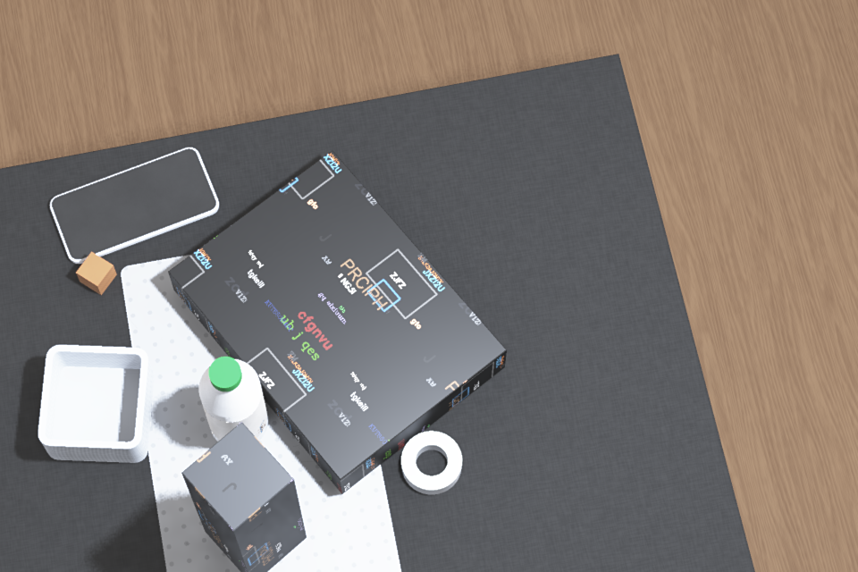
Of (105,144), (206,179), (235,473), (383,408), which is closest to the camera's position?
(235,473)

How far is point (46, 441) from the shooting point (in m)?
2.036

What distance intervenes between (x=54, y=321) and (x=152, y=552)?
0.260 meters

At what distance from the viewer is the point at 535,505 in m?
2.070

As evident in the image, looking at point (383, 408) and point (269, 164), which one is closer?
point (383, 408)

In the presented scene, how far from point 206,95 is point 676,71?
0.716 metres

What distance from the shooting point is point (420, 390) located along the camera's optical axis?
2.050 m

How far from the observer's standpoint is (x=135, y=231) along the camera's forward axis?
85.00 inches

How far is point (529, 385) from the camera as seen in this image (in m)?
2.112

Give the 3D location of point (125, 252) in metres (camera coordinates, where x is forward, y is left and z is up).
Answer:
(2.160, 0.308, 0.034)

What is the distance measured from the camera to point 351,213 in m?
2.114

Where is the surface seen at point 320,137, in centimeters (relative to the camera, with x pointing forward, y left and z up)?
(220.5, 11.2, 15.4)

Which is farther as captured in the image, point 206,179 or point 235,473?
point 206,179

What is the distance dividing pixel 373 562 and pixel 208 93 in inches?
52.89

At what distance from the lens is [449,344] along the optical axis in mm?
2067

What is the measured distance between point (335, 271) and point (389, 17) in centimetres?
125.5

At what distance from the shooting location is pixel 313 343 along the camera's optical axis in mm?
2067
